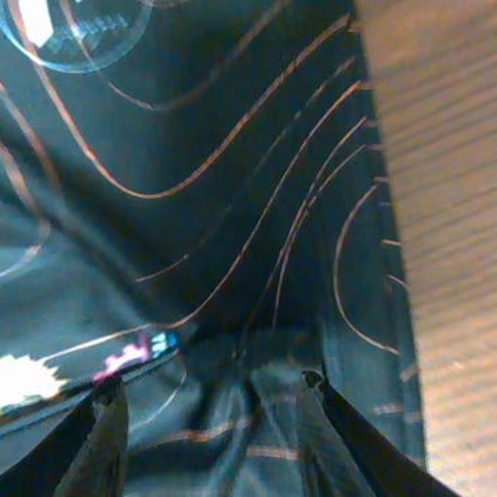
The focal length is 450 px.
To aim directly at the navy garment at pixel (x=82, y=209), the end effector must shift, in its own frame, up.
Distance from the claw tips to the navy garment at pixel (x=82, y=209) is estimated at 6 centimetres.
